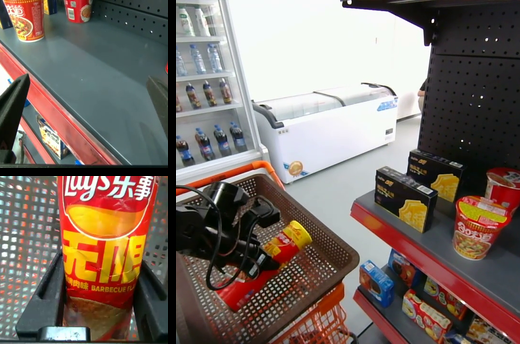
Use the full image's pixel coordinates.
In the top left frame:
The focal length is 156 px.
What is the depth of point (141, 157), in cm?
18.4
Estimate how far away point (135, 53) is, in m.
0.34
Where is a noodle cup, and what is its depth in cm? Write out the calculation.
Pixel: (25, 18)
Edges: (11, 21), (43, 20)
Apparent size = sqrt((43 - 11)^2 + (21 - 20)^2) = 32 px
True size: about 7.1 cm
Depth = focal length * true size / apparent size = 156 * 7.1 / 32 = 34.6 cm
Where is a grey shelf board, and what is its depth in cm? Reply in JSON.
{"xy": [83, 84], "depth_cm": 27.4}
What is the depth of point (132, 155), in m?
0.18
